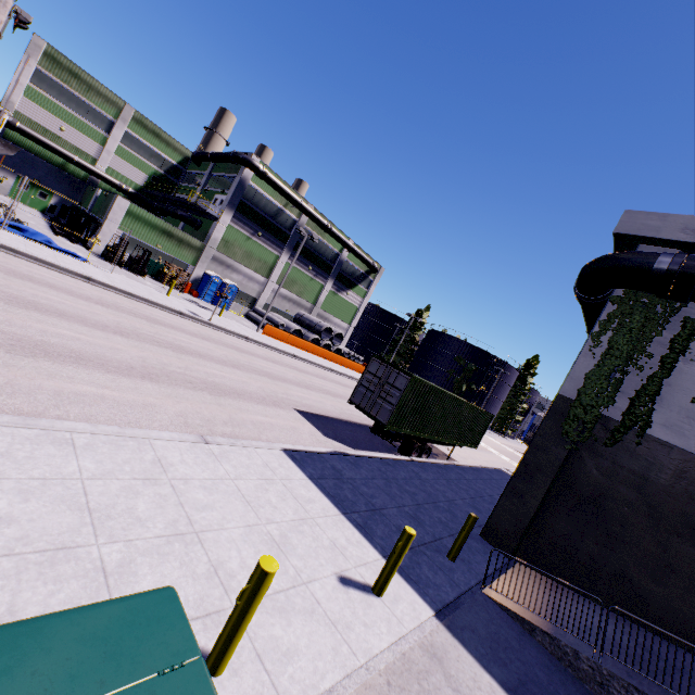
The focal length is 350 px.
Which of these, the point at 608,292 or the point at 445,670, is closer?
the point at 445,670

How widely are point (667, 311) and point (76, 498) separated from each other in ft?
44.2

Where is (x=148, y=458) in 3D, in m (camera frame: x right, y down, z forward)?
(-3.51, 1.96, 6.11)

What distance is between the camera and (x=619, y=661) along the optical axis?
6246 mm

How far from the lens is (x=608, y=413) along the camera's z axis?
9953mm

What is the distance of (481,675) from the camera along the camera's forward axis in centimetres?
521

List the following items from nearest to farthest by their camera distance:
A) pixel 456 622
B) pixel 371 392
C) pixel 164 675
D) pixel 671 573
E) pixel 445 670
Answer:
1. pixel 164 675
2. pixel 445 670
3. pixel 456 622
4. pixel 671 573
5. pixel 371 392

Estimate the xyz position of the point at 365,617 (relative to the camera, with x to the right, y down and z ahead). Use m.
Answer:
(0.26, 3.97, 5.12)

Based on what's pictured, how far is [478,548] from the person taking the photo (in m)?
9.59

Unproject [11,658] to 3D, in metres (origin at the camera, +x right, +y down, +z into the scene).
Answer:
(-1.89, 1.75, 1.96)

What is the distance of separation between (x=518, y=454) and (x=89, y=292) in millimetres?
52646

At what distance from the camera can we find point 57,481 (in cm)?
467

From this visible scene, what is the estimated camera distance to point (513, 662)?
19.2 ft

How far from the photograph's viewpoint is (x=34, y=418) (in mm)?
5594

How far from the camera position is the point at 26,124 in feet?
113

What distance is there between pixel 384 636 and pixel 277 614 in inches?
66.4

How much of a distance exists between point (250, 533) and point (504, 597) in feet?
19.5

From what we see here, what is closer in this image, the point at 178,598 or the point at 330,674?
the point at 178,598

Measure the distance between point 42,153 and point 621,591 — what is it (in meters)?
53.8

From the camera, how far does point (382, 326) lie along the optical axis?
74.4m

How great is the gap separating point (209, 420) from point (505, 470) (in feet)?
79.0

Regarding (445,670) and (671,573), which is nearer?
(445,670)

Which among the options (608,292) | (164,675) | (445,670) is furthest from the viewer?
(608,292)
